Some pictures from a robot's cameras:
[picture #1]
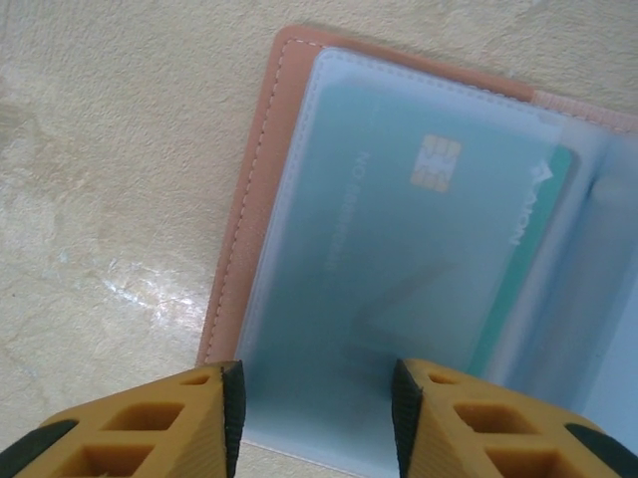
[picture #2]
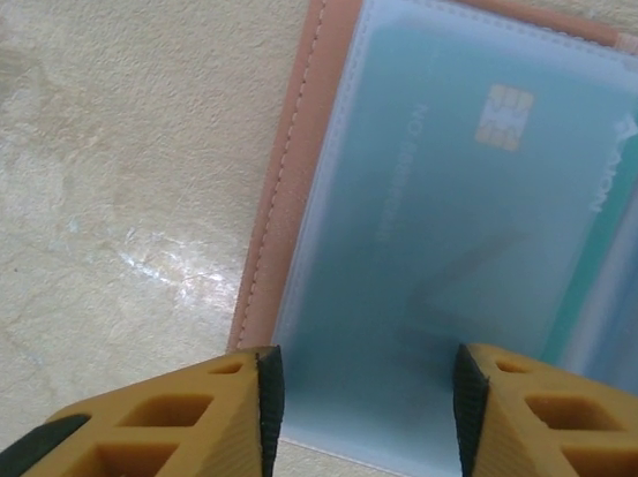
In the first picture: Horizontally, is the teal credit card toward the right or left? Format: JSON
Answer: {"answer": "right"}
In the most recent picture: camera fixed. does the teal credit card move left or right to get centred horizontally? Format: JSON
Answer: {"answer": "left"}
